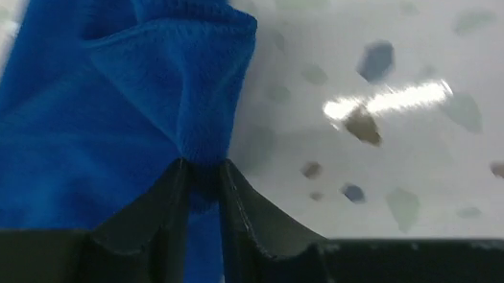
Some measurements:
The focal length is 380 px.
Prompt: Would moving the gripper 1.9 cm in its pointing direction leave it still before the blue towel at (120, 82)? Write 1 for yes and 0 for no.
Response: 1

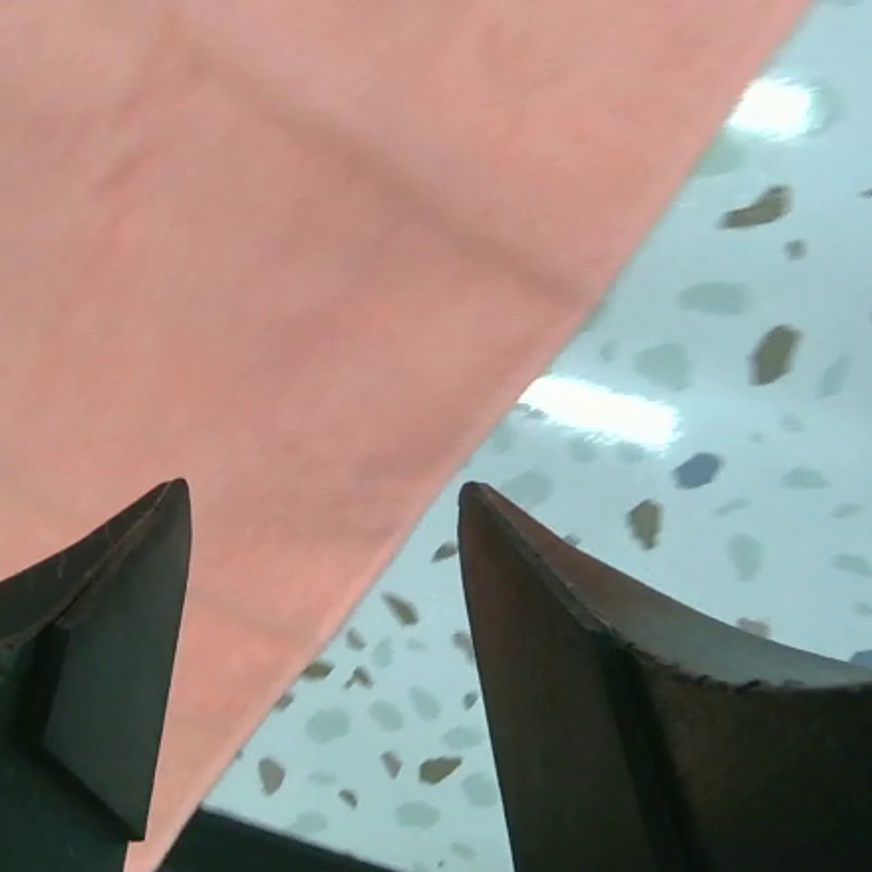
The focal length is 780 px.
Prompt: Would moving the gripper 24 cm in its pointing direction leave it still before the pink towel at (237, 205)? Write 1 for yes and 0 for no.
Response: 0

